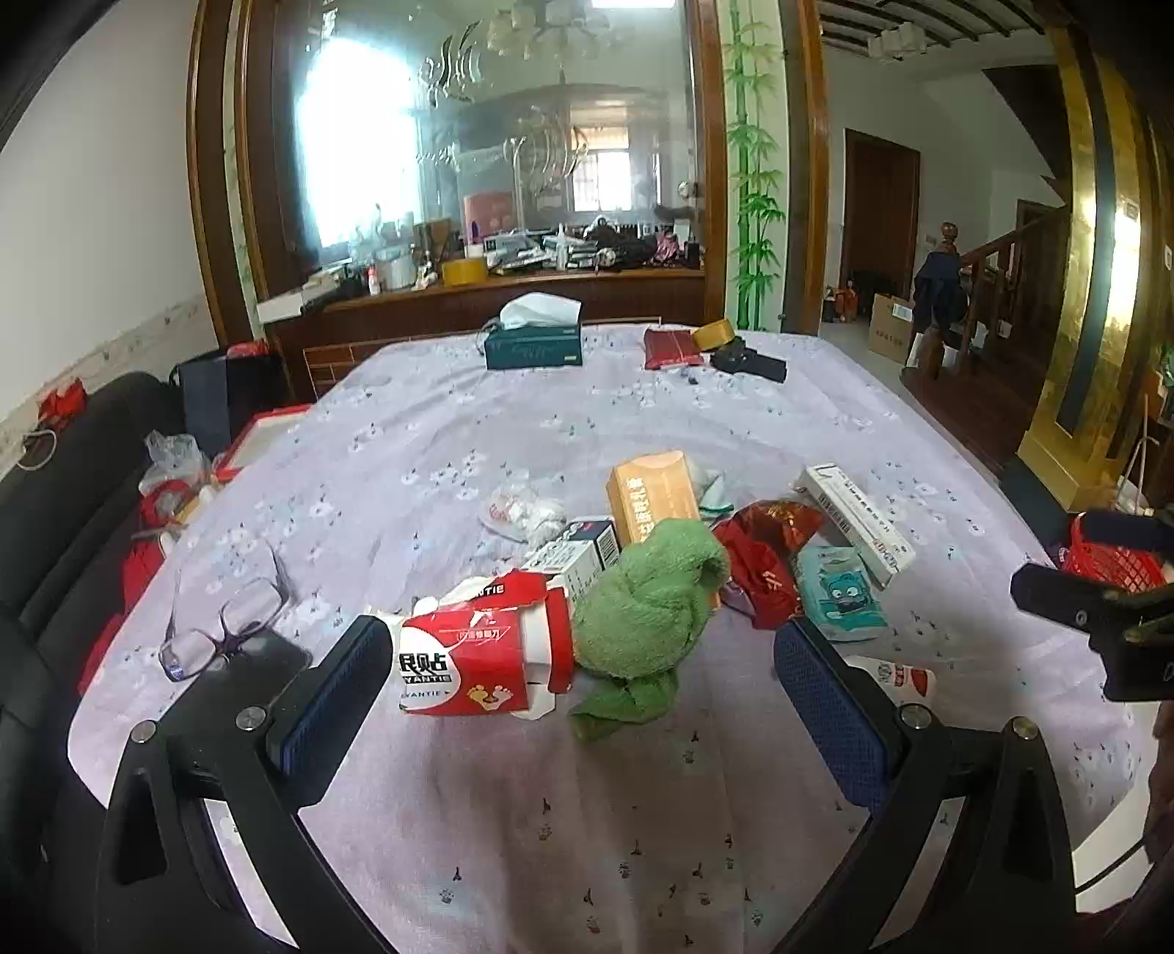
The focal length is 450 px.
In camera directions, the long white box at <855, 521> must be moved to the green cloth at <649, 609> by 0.173 meters to the left, 0.029 meters down and 0.098 meters back.
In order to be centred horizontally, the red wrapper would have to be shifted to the left.
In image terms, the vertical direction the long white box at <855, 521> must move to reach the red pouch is up.
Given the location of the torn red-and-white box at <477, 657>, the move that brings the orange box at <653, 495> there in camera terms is 0.095 meters to the left, 0.076 meters down and 0.085 meters back.
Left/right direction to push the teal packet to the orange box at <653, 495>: left.
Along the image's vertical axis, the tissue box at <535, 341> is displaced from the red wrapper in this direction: up.
